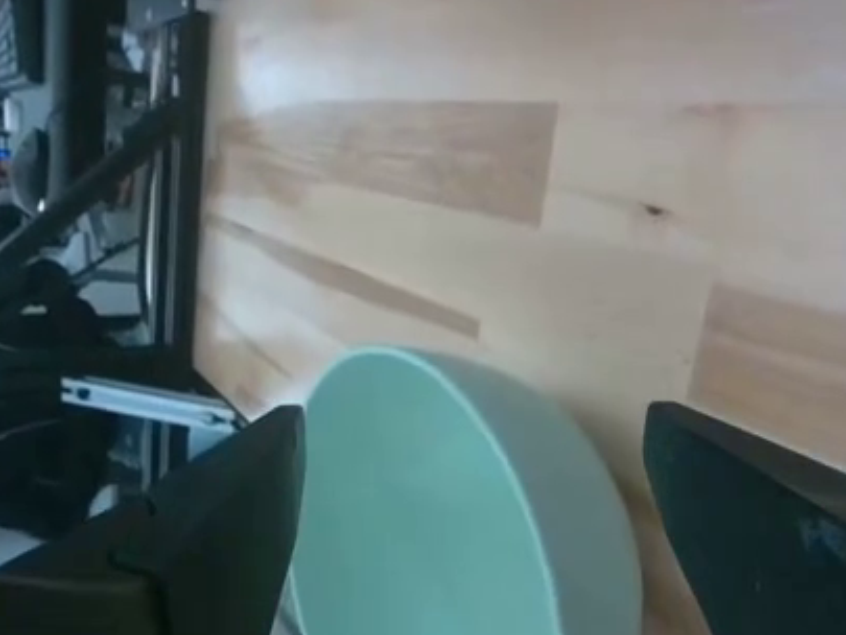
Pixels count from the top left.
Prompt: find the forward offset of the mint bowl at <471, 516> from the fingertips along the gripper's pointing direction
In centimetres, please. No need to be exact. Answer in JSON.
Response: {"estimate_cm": 12}

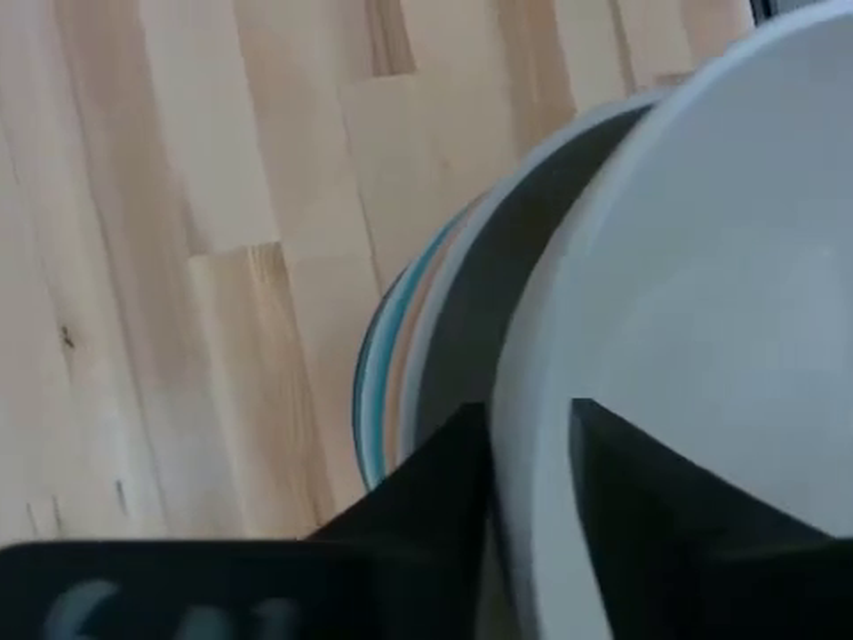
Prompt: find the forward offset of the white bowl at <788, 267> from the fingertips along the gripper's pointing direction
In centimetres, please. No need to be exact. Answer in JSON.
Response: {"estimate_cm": 4}

